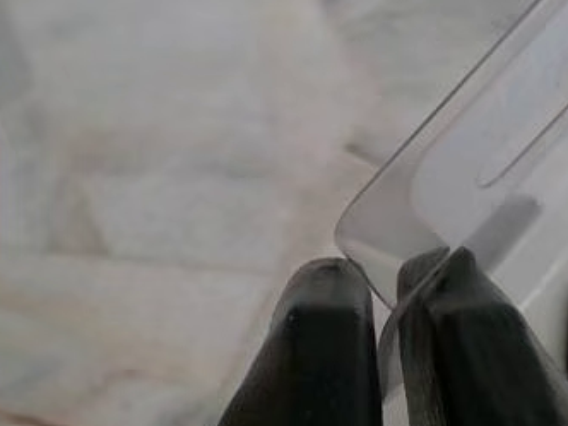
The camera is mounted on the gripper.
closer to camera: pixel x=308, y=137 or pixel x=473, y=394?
pixel x=473, y=394
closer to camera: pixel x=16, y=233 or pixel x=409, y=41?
pixel x=409, y=41
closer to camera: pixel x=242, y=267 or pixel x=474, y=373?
pixel x=474, y=373
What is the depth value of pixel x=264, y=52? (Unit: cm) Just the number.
77.2
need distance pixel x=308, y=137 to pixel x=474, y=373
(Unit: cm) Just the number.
67.2
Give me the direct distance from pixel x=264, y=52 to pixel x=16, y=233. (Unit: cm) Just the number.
36.9
